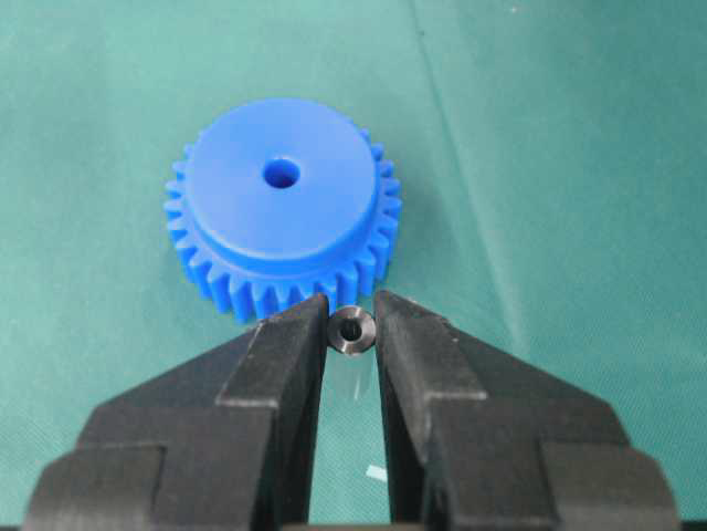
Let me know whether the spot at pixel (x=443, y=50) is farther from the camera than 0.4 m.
No.

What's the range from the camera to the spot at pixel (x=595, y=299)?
I'd estimate 0.240 m.

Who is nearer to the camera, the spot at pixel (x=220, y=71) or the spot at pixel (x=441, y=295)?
The spot at pixel (x=441, y=295) is closer to the camera.

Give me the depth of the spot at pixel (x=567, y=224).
Estimated at 0.255 m.

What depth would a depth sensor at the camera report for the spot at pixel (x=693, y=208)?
The spot at pixel (x=693, y=208) sits about 0.258 m away.

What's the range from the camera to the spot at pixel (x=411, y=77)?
0.290 m.

